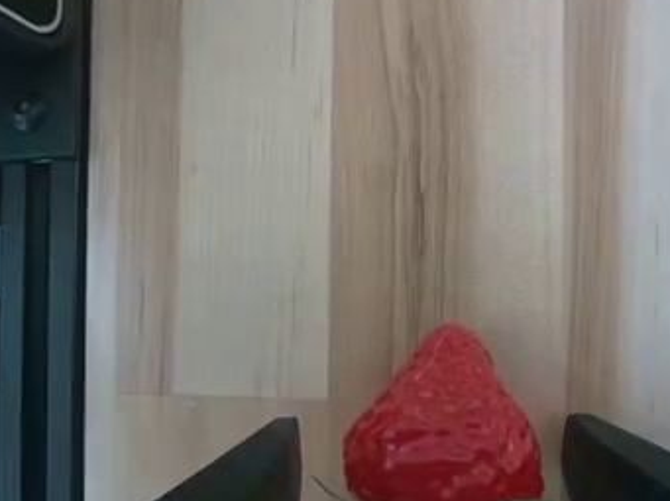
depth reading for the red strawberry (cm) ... 9.0
